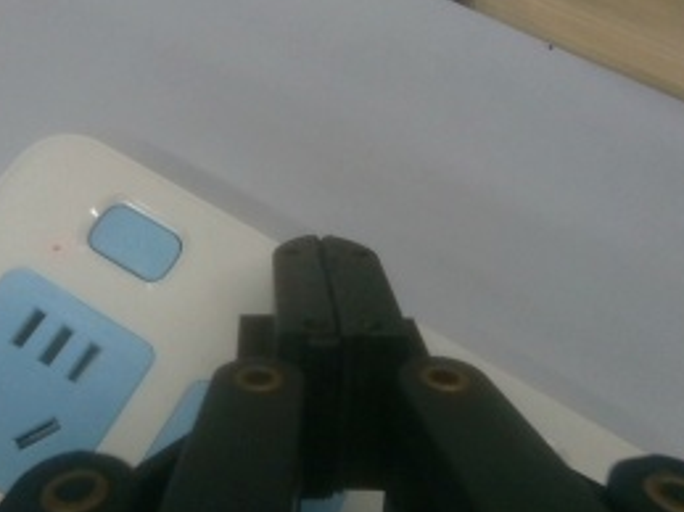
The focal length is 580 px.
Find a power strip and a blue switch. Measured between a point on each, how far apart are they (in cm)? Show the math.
Power strip: at (46, 347), depth ≈ 10.7 cm
Blue switch: at (130, 241), depth ≈ 11.6 cm
Offset in the image plane ≈ 2.4 cm
Depth offset = 11.6 - 10.7 = 0.9 cm
Total distance = √(offset in the image plane² + depth offset²) = √(2.4² + 0.9²) = 2.6 cm
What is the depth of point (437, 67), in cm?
17.9
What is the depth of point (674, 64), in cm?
21.9
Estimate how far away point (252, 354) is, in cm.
8.6
